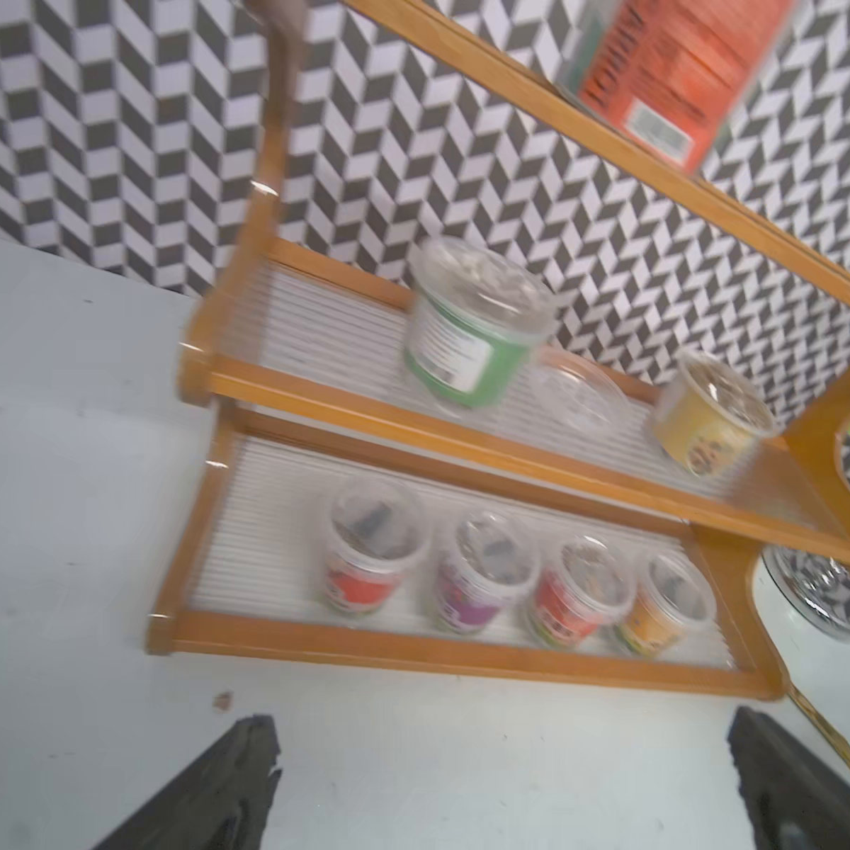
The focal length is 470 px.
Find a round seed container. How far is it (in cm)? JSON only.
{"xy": [488, 568], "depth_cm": 31.0}
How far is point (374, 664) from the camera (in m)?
0.30
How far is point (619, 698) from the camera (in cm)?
38.2
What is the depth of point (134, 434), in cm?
35.4
